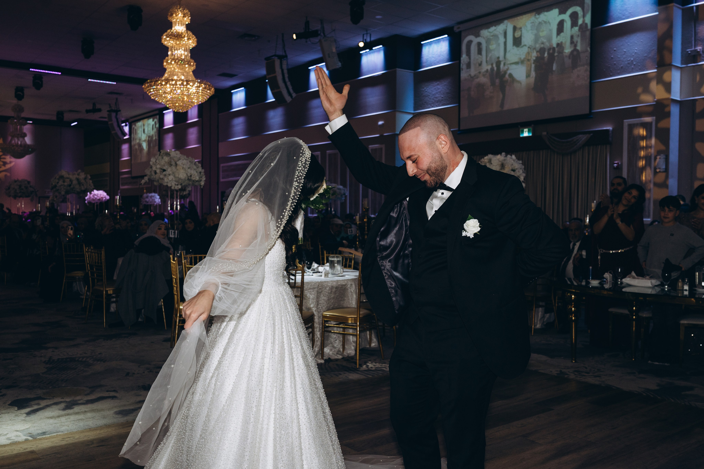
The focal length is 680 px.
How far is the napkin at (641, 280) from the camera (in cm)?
612.0
